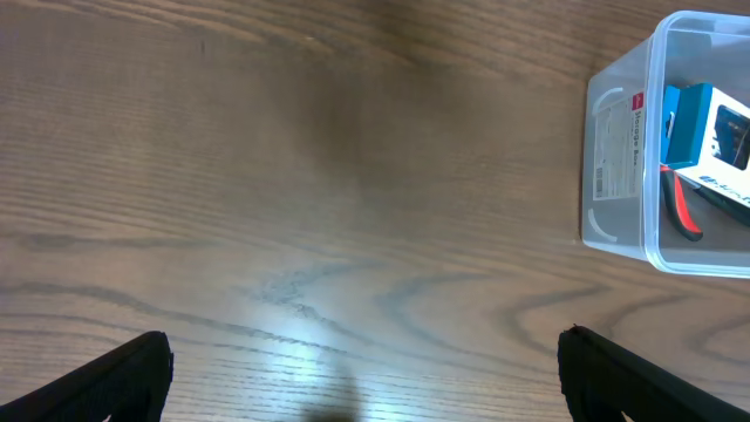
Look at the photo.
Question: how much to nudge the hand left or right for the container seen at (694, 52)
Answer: Right: 25.9 cm.

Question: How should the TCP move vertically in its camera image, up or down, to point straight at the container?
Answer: Up.

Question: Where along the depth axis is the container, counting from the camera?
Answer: 30.8 cm.

